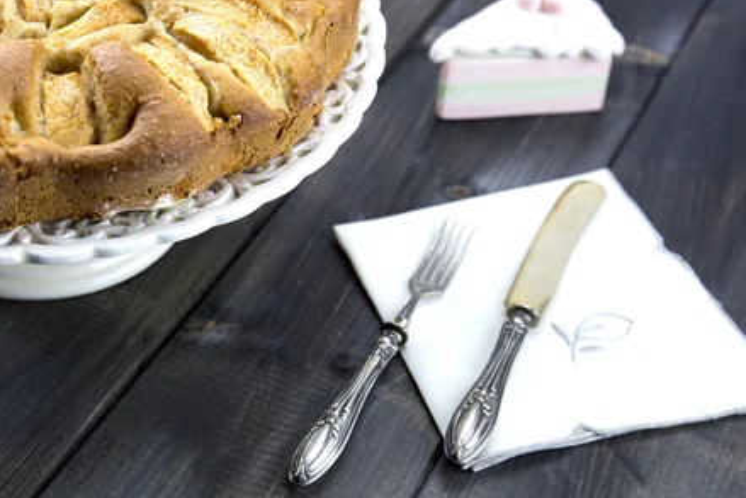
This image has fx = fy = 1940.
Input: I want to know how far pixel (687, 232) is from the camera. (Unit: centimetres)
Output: It's about 84.2 centimetres away.
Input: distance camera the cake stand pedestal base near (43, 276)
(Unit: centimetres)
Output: Looks like 77.8 centimetres.
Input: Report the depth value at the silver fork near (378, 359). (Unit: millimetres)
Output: Looks like 762 millimetres.
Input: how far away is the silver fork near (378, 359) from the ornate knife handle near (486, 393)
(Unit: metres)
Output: approx 0.045 metres
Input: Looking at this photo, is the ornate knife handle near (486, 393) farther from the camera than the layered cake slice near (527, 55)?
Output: No.
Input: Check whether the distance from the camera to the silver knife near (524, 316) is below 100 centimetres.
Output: Yes.
